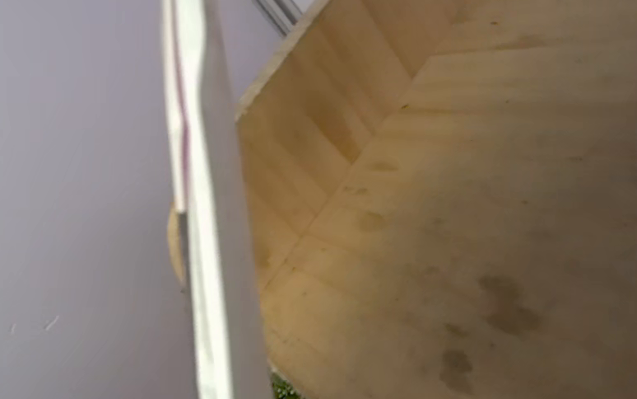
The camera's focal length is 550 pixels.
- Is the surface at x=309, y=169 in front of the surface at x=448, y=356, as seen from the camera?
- no
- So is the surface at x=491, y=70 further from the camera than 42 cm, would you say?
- no
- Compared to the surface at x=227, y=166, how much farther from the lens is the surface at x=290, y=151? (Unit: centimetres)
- About 14.2 cm.
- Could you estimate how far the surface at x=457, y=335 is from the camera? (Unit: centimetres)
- I'd estimate 16.4 cm.
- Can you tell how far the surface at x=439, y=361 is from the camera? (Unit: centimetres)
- That's 16.1 cm.
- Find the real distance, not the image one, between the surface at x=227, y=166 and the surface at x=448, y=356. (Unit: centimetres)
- Somewhere around 10.3 cm.
